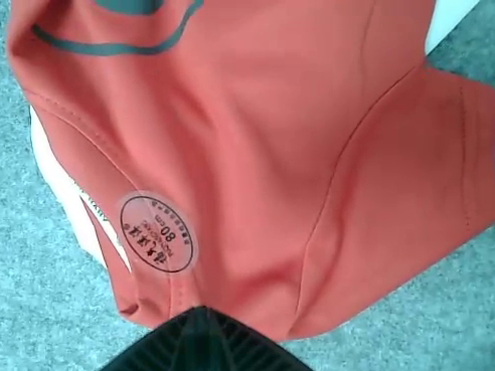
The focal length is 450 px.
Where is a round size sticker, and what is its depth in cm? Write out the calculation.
Location: (157, 233)
Edge pixels: (127, 200), (187, 266)
Size in the image = sqrt((187 - 127)^2 + (266 - 200)^2) = 89 px
True size: about 3.4 cm
Depth = focal length * true size / size in the image = 450 * 3.4 / 89 = 17.2 cm
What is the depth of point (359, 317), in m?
0.226
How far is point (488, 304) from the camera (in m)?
0.217
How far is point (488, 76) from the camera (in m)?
0.196
